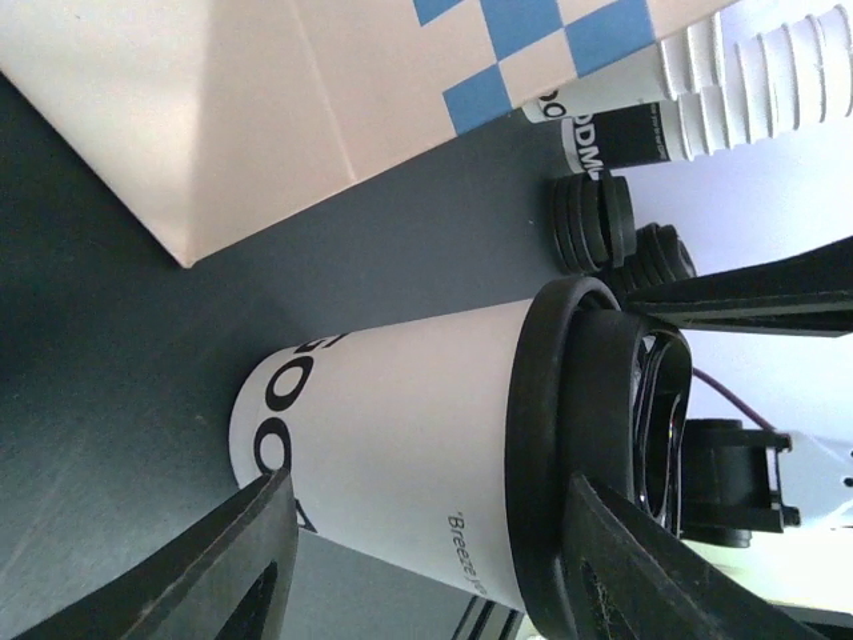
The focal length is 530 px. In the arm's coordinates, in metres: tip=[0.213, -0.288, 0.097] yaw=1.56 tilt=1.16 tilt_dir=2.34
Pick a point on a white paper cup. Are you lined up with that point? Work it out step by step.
White paper cup: pixel (400, 427)
Going straight down, the gripper lands at: (147, 485)
Offset right in the picture: about 0.013 m
Offset up in the picture: about 0.015 m
Picture right, in the arm's axes = (cos(yaw), sin(yaw)) = (cos(1.56), sin(1.56)) = (0.011, 1.000)
Picture up, in the arm's axes = (-sin(yaw), cos(yaw)) = (-1.000, 0.011)
Move = offset right * picture right + offset up * picture up = 0.013 * (0.011, 1.000) + 0.015 * (-1.000, 0.011) = (-0.015, 0.013) m
Target = tip + move = (0.213, -0.288) + (-0.015, 0.013) = (0.198, -0.275) m
Length of the move = sqrt((-0.015)^2 + 0.013^2) = 0.01985 m
Lined up (within 0.02 m)? 0.01985 < 0.02, so yes
